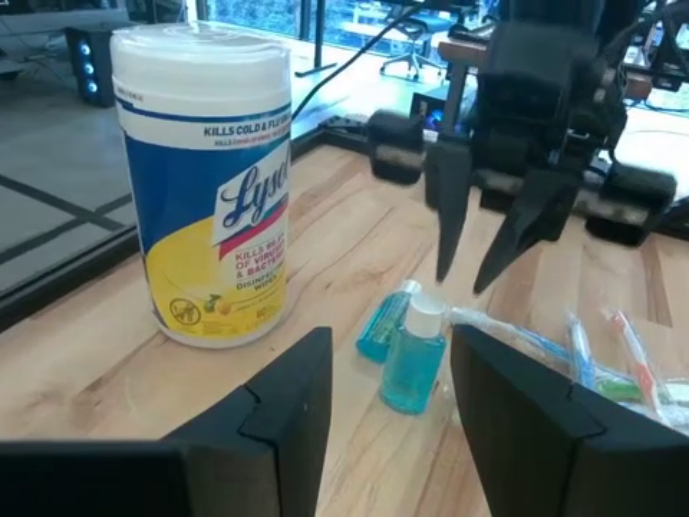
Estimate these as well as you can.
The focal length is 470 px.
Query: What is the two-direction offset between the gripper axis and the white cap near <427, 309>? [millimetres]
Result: right by 33 / down by 68
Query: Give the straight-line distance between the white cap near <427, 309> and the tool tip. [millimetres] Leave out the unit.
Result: 178
